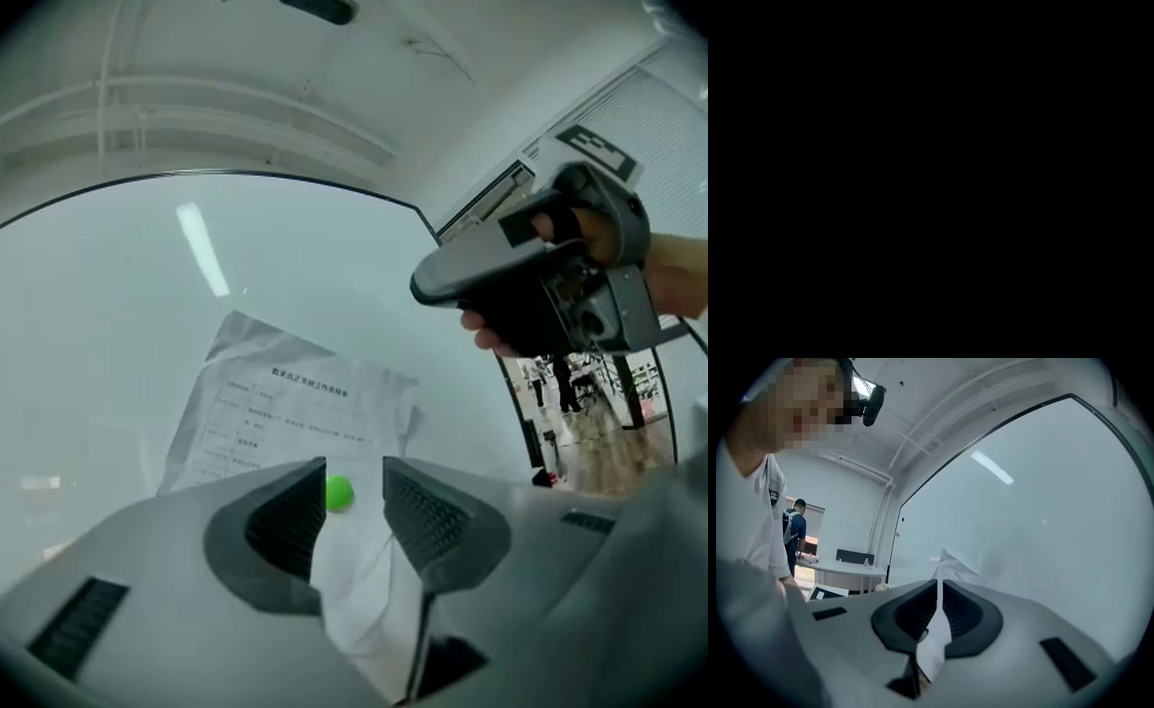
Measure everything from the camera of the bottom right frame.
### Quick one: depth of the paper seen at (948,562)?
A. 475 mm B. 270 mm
B.

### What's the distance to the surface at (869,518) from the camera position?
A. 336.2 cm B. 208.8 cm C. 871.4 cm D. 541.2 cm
B.

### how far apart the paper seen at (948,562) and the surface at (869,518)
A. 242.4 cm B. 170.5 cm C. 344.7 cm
A.

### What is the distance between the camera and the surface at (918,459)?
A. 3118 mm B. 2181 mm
B.

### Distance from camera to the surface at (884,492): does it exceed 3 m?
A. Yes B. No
B.

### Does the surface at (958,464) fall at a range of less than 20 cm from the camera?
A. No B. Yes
A.

